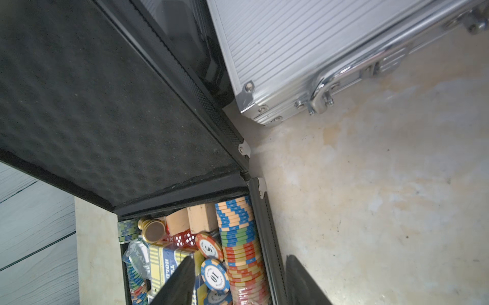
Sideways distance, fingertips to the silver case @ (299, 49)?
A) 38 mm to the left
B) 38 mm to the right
B

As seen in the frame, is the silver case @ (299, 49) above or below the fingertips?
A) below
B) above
B

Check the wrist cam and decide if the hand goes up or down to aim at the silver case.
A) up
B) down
A

